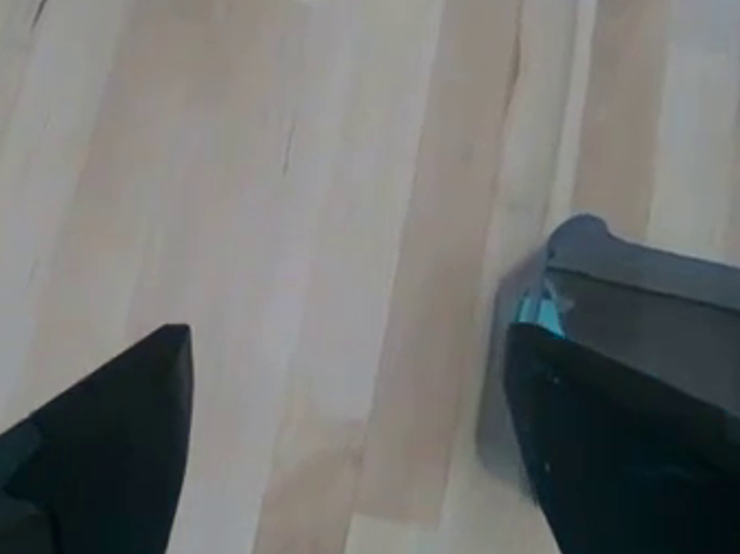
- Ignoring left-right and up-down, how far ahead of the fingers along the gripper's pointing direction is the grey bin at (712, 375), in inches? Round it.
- 10in
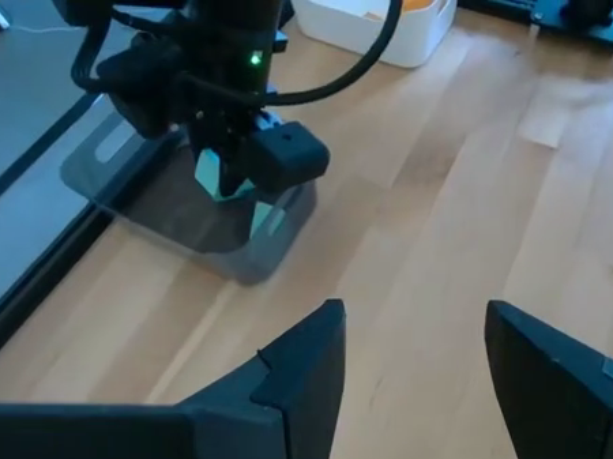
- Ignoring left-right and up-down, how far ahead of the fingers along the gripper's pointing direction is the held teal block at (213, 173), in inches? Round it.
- 12in
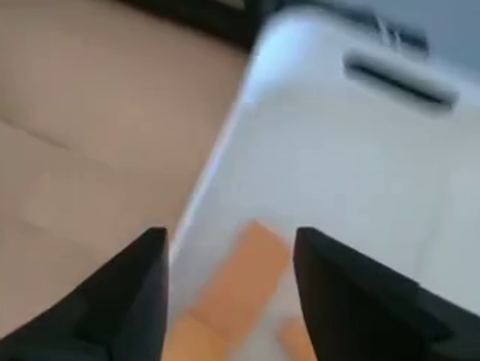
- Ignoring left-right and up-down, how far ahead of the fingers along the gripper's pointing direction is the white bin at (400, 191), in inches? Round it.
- 6in
